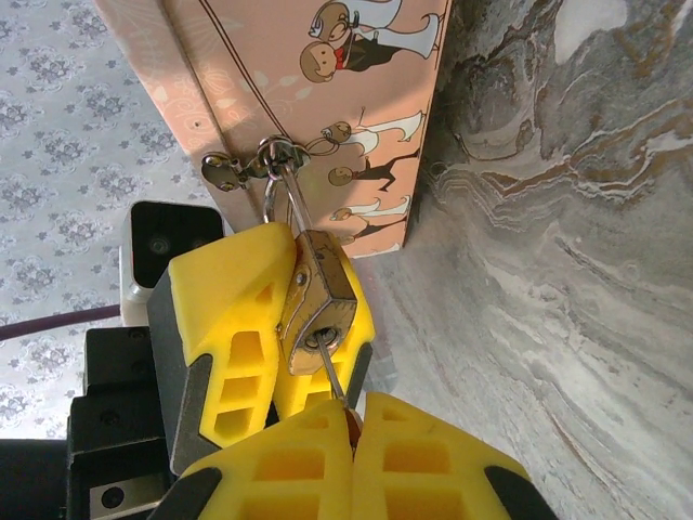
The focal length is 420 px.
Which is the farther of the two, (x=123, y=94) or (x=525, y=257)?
(x=123, y=94)

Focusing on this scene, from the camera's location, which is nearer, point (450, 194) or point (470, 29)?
point (470, 29)

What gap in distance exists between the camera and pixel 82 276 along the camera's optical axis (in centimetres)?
60.7

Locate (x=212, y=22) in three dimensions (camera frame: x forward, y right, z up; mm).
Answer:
(102, -33, 58)

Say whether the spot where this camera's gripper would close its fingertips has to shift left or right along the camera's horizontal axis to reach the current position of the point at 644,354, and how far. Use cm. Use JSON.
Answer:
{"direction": "right", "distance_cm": 6.3}

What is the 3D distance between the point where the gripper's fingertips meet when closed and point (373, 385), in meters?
0.36

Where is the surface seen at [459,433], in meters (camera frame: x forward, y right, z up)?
(0.073, 0.019, -0.030)

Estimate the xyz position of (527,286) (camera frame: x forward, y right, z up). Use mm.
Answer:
(131, 56, -8)

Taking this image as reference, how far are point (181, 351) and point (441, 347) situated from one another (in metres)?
0.14

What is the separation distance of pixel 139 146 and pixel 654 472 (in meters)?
0.68

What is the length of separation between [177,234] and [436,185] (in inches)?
4.70

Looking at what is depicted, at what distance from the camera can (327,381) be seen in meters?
0.13

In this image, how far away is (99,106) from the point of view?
1.984 ft

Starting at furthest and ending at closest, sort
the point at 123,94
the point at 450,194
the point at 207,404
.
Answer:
the point at 123,94 > the point at 450,194 > the point at 207,404

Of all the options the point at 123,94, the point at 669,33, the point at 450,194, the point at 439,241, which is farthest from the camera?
the point at 123,94

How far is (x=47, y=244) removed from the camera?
0.60 m

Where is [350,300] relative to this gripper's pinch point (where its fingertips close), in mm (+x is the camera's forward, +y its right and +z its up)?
(4, -1, 26)

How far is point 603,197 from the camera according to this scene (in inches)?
3.76

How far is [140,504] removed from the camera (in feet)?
0.42

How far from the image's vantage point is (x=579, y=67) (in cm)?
9.7

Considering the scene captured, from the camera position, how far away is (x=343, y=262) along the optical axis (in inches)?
4.35

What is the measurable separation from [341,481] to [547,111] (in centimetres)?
10.1

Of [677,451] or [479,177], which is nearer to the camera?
[677,451]

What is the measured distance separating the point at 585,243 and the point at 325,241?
0.213 ft

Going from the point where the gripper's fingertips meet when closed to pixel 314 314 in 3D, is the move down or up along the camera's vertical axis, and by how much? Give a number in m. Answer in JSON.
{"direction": "up", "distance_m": 0.023}

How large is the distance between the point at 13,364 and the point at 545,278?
72.7 centimetres

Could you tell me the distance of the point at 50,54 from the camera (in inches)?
23.33
